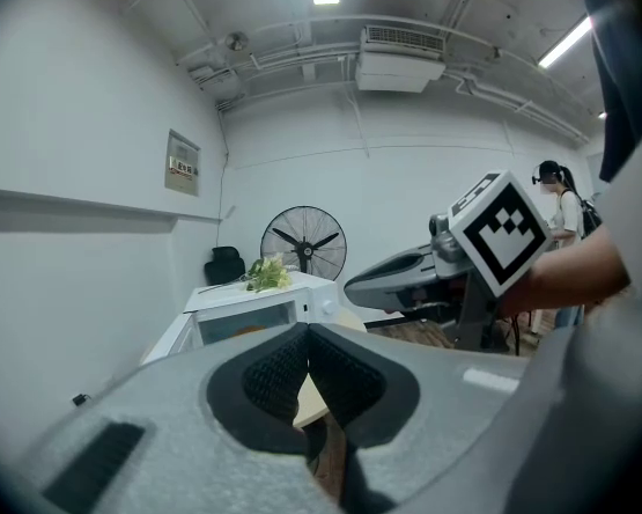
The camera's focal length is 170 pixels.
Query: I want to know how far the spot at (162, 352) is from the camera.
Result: Approx. 194mm.
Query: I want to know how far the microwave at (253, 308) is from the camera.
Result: Approx. 459mm.
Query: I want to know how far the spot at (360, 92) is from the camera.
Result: Approx. 1723mm.
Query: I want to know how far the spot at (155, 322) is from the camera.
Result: Approx. 1019mm.
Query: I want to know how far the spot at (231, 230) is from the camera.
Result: Approx. 1971mm.
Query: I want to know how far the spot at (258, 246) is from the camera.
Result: Approx. 1986mm.
